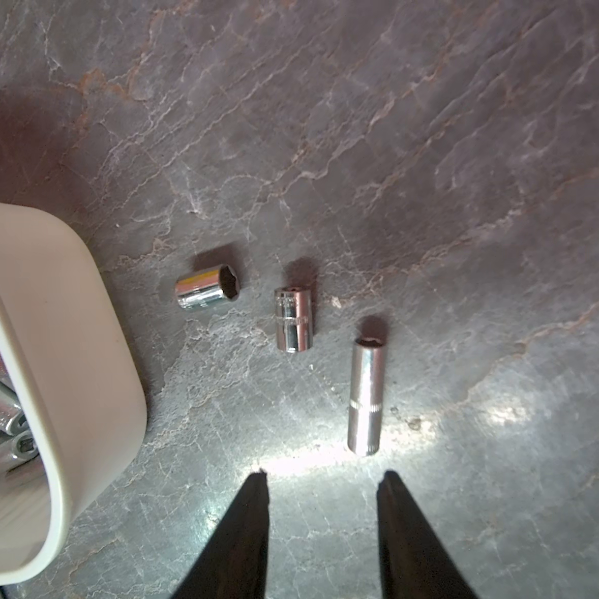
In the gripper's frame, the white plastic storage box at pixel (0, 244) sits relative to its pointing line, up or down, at 1.8 in up.
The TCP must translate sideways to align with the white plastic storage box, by 5.0 in to the left.
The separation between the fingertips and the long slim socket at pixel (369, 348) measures 2.5 in.
